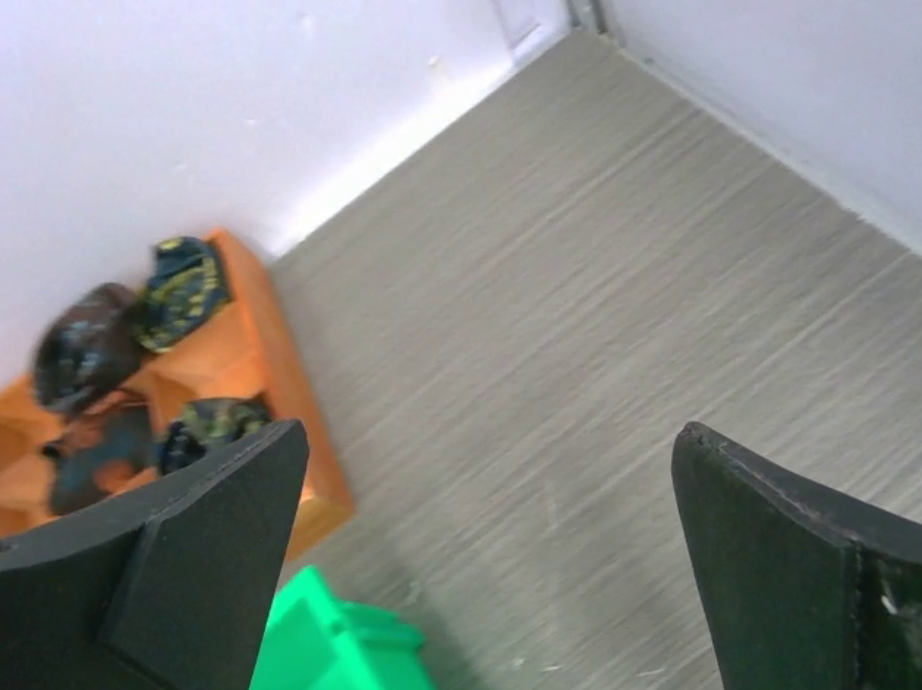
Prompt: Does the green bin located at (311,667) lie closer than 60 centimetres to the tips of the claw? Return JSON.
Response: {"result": true}

